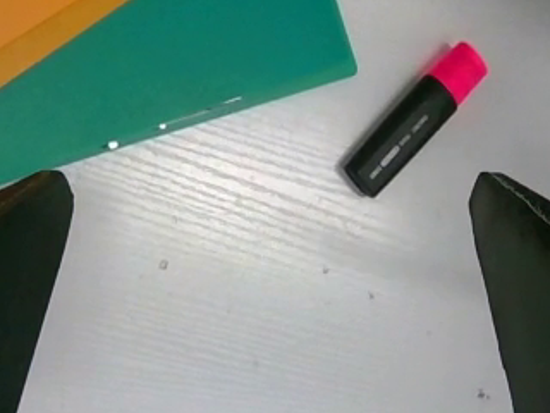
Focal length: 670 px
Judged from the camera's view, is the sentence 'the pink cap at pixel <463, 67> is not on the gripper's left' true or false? True.
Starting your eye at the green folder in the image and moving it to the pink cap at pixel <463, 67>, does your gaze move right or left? Right.
